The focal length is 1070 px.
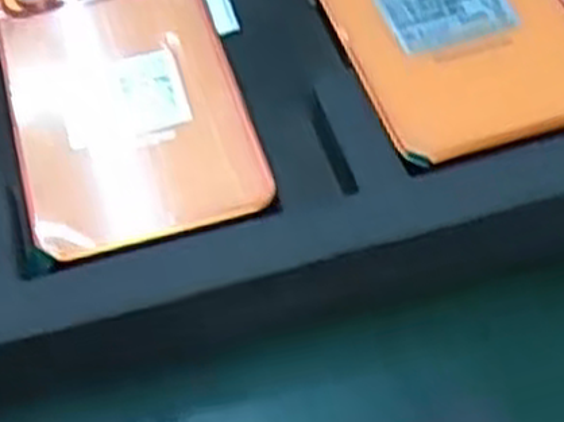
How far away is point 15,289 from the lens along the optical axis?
0.297 metres

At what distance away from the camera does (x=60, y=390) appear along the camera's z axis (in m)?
0.302

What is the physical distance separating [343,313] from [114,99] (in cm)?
11.3

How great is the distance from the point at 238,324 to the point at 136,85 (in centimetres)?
10.3

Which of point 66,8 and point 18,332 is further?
point 66,8

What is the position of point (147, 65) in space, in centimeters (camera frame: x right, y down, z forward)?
(-4.6, -5.0, 36.7)

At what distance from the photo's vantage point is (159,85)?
0.363m

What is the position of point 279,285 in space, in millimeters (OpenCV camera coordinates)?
(-1, 21, 299)

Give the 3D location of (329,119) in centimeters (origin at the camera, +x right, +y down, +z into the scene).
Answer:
(1.5, -2.9, 33.9)

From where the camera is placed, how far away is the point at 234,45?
0.393m

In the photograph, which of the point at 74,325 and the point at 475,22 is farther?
the point at 475,22

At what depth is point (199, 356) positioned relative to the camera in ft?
1.009

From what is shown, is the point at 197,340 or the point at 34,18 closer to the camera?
the point at 197,340

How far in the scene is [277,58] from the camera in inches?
15.04

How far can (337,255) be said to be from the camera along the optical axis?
11.75 inches

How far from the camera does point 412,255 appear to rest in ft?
1.006

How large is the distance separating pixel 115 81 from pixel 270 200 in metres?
0.081

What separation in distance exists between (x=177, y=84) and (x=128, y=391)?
11.0 centimetres

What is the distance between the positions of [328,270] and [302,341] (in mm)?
26

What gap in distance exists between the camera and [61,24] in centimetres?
38.6

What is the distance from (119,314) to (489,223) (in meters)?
0.106
